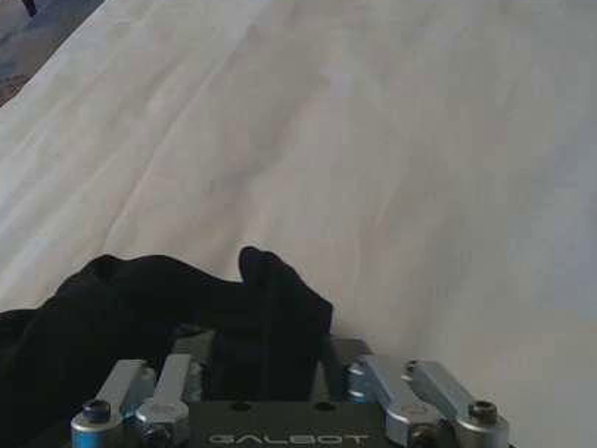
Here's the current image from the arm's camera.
[request] I want to know how far the point at 367,224 is from the camera.
[reply] Around 30.5 centimeters
[request] If I'm looking through this camera, how far away is the point at 131,158?
[reply] Around 43.1 centimeters
[request] What is the range offset of the point at 68,96 behind the point at 162,137?
[reply] Around 14.0 centimeters
[request] If I'm looking through this camera, how far away is the point at 425,84?
[reply] Around 36.4 centimeters
[request] Guess how far the point at 560,389 is from the lens.
[reply] Around 22.1 centimeters
[request] The point at 154,296 is how far from the camera?
[reply] Around 30.4 centimeters
[request] What's the distance between the point at 154,296 and the point at 367,224?
[reply] Around 11.9 centimeters
